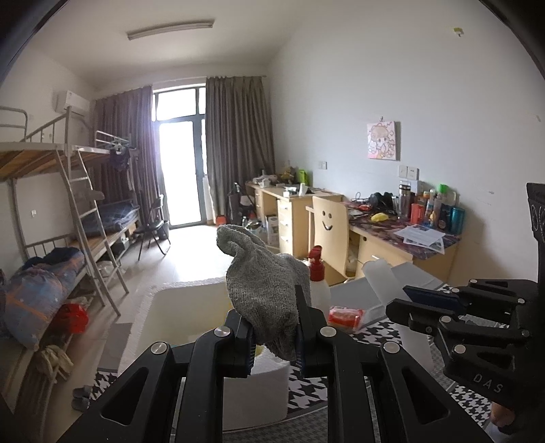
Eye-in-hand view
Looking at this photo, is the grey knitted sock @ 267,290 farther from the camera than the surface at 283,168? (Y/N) N
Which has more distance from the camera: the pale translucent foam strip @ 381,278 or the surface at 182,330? the surface at 182,330
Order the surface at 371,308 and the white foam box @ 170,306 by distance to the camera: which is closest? the white foam box @ 170,306
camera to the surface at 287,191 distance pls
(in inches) 72.7 in
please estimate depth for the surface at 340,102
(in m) 1.607 m
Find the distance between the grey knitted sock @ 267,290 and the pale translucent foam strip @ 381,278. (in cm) 10.2 cm
